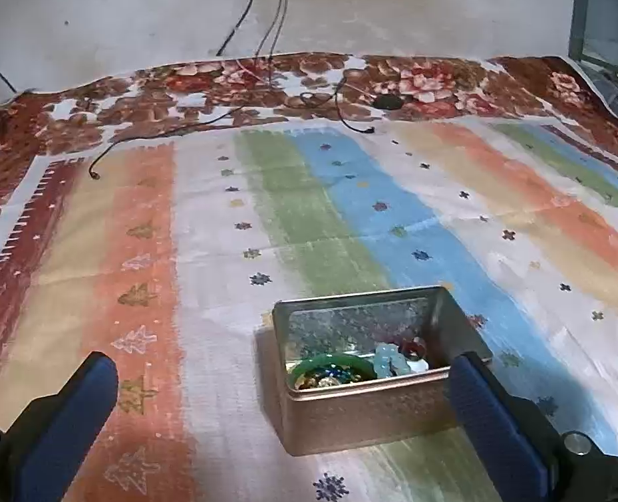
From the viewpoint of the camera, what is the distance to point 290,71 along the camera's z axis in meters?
1.068

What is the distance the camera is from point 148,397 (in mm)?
285

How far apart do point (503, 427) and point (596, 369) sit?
0.339 m

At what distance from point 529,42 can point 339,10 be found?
74.7 cm

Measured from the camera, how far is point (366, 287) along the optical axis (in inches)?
16.55

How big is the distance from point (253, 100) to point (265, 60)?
230mm

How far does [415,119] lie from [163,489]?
911 millimetres

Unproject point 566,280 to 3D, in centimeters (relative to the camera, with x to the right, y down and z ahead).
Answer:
(31.0, 3.6, 41.9)

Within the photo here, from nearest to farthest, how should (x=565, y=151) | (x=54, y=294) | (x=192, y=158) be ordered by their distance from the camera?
(x=54, y=294)
(x=192, y=158)
(x=565, y=151)

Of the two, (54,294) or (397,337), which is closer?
(397,337)

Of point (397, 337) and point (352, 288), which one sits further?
point (352, 288)

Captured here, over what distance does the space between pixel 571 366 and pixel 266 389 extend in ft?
0.918

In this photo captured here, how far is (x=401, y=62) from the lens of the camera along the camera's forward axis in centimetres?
109.2

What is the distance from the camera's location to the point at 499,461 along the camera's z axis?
0.075 meters

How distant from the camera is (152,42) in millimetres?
1025

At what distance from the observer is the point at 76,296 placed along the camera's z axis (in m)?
0.390

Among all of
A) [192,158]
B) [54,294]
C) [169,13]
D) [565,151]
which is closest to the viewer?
[54,294]

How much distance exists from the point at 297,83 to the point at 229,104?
21.6 centimetres

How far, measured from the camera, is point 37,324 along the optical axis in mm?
347

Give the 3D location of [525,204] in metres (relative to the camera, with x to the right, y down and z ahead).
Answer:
(0.345, -0.072, 0.581)

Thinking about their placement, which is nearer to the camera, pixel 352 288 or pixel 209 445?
pixel 209 445

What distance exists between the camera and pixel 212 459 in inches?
9.76

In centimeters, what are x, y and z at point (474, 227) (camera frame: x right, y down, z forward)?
(22.3, -3.1, 51.7)
